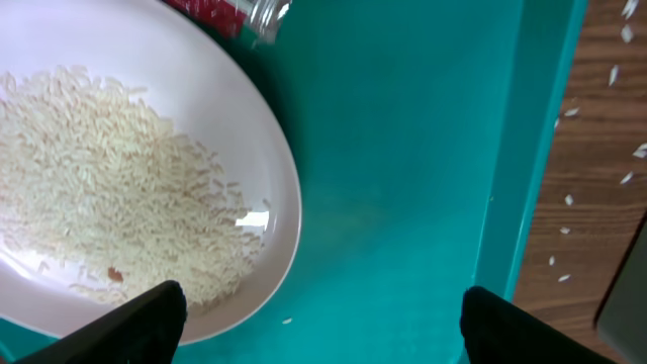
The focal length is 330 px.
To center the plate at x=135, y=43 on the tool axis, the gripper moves 7.3 cm to the left and 6.5 cm up.
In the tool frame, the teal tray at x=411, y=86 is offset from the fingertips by 4.0 cm to the right, 4.7 cm up and 7.9 cm forward.
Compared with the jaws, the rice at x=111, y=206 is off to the left.
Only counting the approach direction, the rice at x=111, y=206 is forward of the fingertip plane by 6.3 cm.
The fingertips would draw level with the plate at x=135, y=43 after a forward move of 6.8 cm.
